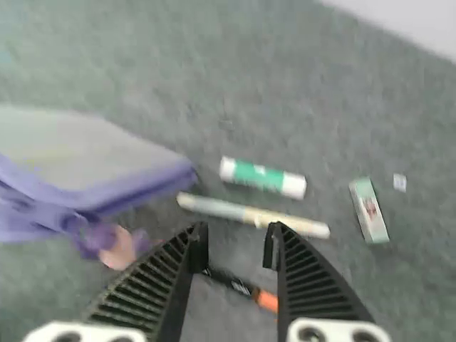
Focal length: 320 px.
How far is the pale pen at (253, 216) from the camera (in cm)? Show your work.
True span ≈ 14.9 cm
Endpoints: (176, 200), (330, 233)
Span in pixels = √((330 − 176)² + (233 − 200)²) = 157 px
Distance = focal length × true span / span in pixels = 320 × 14.9 / 157 = 30.4 cm
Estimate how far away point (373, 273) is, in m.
0.29
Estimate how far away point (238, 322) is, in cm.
28.1
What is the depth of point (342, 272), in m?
0.29
